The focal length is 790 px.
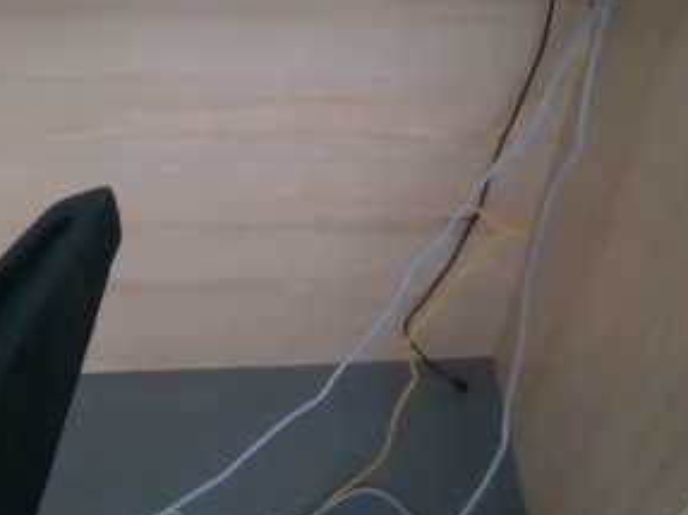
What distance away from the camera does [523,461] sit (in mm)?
1192

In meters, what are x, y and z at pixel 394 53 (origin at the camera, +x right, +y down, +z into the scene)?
(0.060, -0.229, 0.894)

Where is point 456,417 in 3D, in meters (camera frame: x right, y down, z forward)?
(0.184, 0.257, 1.272)

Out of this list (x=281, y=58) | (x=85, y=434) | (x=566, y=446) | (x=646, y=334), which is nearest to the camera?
(x=646, y=334)

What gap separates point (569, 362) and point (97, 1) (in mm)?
687

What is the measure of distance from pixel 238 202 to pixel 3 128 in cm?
29.1

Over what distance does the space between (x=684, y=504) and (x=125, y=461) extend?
2.668 ft

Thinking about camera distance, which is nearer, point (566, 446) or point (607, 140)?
point (607, 140)

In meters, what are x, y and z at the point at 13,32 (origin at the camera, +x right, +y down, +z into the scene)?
(-0.345, -0.237, 0.847)

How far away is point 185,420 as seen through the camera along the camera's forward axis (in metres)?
1.262

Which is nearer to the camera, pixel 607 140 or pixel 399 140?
pixel 607 140

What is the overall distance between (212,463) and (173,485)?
0.206 feet

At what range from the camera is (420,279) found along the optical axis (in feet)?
3.883

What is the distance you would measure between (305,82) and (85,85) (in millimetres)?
246

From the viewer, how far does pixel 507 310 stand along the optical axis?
1248 mm

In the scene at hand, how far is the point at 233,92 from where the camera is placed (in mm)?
920

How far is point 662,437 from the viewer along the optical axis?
0.757 m

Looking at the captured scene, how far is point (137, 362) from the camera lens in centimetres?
129.4

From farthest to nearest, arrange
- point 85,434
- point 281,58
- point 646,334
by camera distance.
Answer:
1. point 85,434
2. point 281,58
3. point 646,334

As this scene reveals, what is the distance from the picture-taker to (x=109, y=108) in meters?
0.925

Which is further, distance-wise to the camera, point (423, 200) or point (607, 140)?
point (423, 200)

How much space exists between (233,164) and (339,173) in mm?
134

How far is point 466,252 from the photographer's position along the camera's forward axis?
1.144 meters
